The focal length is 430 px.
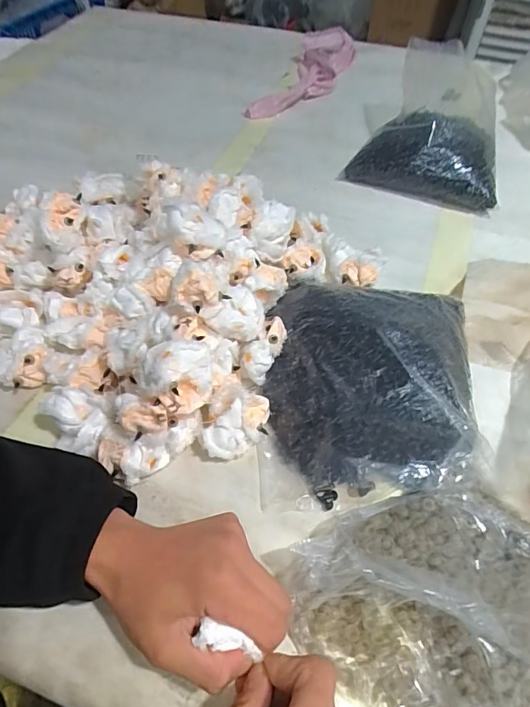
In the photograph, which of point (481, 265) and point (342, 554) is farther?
point (481, 265)

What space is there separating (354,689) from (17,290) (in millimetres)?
433

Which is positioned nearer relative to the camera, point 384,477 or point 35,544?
point 35,544

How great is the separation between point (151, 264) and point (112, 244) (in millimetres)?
59

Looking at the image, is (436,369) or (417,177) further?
(417,177)

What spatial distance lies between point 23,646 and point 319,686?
19.5 cm

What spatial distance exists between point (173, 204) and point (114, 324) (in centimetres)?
12.2

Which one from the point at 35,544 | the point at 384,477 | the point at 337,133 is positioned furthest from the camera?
the point at 337,133

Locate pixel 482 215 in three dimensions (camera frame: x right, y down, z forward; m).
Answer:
(0.283, -0.180, 0.565)

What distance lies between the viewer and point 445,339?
0.399 m

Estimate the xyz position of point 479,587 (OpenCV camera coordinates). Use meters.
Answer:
(0.147, 0.160, 0.297)

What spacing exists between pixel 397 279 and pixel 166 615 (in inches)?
16.03

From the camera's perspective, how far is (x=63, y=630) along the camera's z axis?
0.943ft

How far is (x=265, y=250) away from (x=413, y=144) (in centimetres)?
26.9

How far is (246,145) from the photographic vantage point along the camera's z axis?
0.675 meters

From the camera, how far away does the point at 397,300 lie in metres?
0.433

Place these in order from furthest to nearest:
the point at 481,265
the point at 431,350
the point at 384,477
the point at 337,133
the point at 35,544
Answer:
the point at 337,133
the point at 481,265
the point at 431,350
the point at 384,477
the point at 35,544

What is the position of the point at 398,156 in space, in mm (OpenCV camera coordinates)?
(174, -257, 566)

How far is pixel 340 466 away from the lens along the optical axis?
353 millimetres

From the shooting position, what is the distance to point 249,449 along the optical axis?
37.1 cm

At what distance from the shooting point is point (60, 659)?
10.89 inches

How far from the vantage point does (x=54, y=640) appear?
0.283 meters

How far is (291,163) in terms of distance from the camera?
2.075 feet
